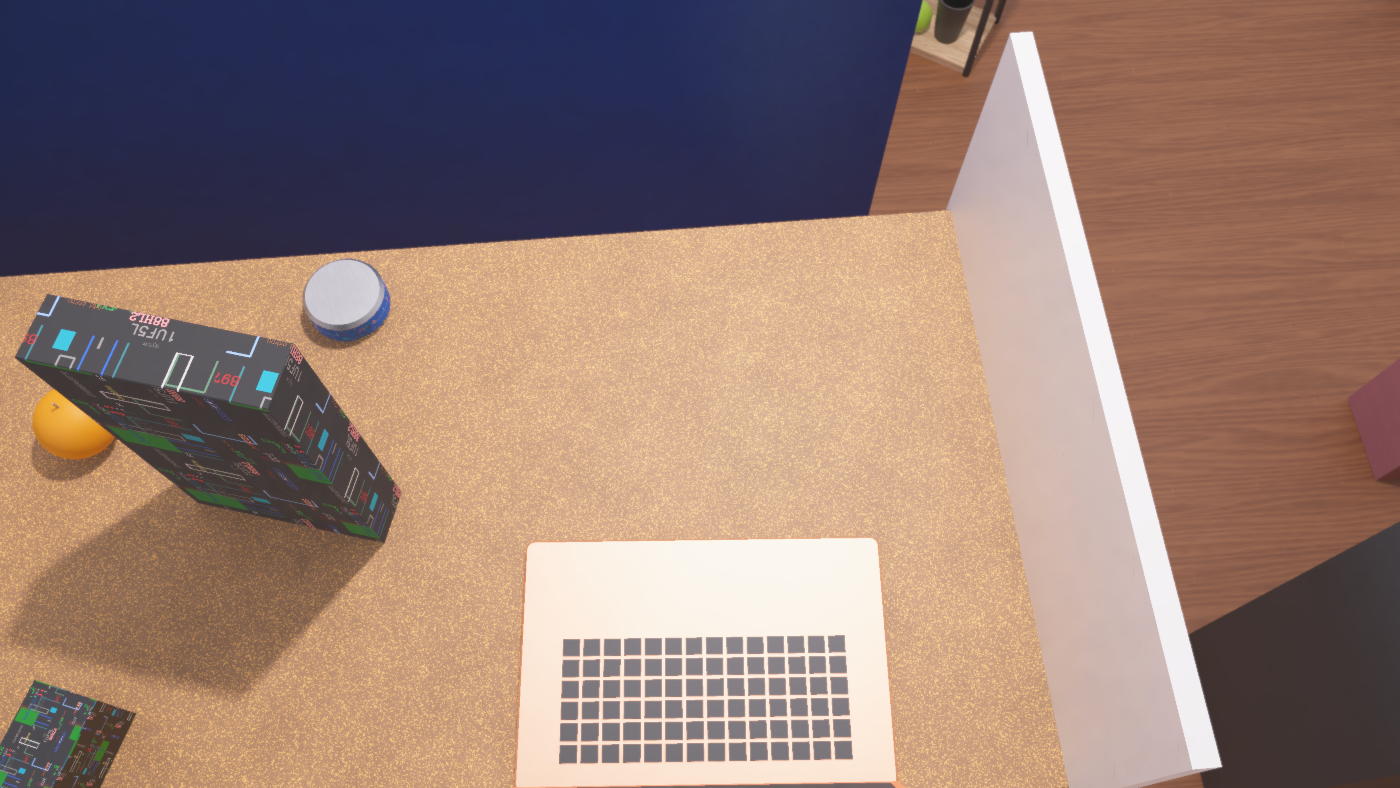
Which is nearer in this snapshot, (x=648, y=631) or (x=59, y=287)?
(x=648, y=631)

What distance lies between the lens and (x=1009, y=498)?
113.1 centimetres

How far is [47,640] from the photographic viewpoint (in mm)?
1071

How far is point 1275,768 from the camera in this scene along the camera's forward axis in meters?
1.56

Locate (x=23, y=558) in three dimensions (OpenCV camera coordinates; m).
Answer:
(-0.657, 0.160, 1.103)

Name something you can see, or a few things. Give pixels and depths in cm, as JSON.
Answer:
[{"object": "laptop", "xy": [705, 665], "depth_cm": 105.2}, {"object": "can", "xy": [346, 300], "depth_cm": 118.0}]

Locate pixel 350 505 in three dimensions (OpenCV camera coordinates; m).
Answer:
(-0.308, 0.098, 1.003)

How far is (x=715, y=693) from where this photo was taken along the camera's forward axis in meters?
1.04

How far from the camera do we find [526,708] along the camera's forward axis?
1036 mm

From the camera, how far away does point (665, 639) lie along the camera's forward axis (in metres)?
1.06

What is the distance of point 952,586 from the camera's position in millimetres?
1095

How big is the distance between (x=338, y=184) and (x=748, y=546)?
2.973 feet

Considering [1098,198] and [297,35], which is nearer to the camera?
[297,35]

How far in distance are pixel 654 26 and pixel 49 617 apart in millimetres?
927

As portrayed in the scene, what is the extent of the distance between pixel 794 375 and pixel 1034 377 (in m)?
0.26

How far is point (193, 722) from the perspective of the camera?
1041 millimetres

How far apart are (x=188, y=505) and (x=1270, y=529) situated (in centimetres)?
170.6
